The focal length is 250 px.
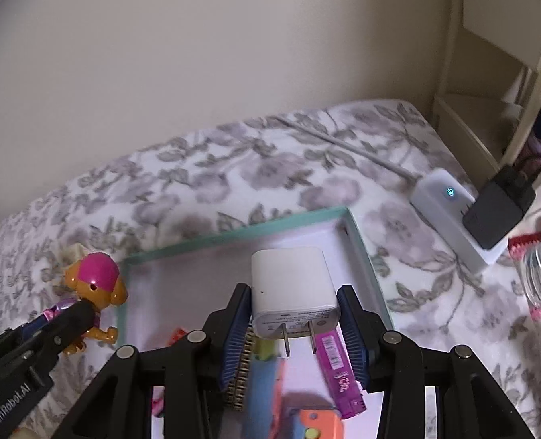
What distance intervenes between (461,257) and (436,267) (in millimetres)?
32

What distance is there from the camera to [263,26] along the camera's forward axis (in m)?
0.27

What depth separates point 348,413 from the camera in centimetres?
13.0

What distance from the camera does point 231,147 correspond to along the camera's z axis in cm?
33.4

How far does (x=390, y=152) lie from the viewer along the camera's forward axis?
28.1cm

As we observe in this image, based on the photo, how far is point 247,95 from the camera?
0.36 m

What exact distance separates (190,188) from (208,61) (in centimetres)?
19.5

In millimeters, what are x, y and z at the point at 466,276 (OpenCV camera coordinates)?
(186, 54, 177)

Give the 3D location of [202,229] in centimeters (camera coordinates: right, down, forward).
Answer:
(-7.4, 1.1, 26.1)

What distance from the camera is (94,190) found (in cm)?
35.8

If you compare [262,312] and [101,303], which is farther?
[101,303]

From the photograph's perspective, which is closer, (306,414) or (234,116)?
(306,414)

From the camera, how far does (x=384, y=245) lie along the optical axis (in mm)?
214

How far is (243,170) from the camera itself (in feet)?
0.99

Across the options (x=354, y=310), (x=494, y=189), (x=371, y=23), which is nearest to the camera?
(x=354, y=310)

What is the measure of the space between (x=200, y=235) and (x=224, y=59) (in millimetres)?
259

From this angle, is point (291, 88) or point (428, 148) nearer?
point (428, 148)

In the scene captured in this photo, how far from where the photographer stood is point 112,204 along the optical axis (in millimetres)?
319

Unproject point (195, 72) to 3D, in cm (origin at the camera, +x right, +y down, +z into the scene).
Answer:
(-11.8, -22.3, 31.7)

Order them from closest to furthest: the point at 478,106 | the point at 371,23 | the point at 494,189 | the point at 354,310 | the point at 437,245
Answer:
1. the point at 354,310
2. the point at 494,189
3. the point at 437,245
4. the point at 371,23
5. the point at 478,106

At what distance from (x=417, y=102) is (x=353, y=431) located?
50.6 centimetres

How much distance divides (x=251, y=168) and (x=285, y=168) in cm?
4.3

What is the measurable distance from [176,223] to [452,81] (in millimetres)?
511
